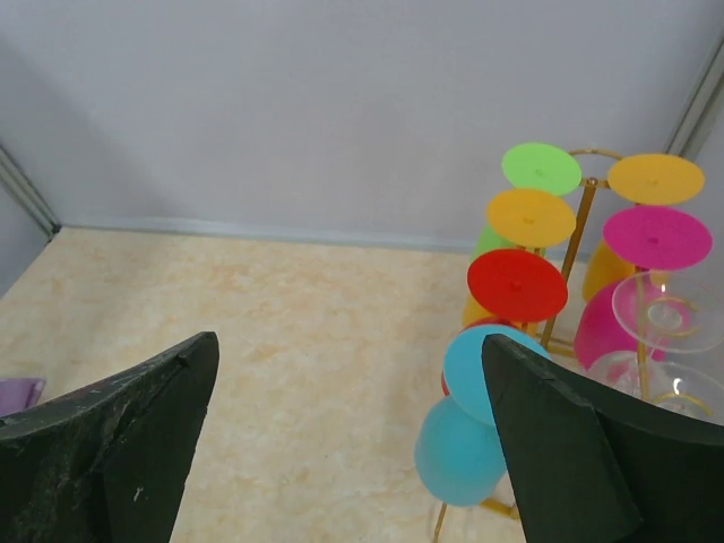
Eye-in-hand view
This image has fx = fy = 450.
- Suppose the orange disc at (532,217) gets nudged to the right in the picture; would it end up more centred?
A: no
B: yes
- A
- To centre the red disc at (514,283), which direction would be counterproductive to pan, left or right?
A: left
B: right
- A
